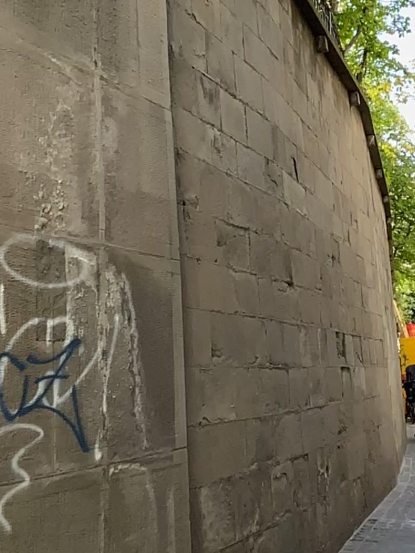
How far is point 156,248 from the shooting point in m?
4.39

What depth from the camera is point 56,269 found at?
365 cm

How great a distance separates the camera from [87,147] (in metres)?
3.91

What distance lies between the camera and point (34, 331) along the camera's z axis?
11.5 feet

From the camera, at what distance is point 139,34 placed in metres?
4.37

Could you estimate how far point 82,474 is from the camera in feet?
12.2

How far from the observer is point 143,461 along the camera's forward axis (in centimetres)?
417

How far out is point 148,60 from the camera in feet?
14.5
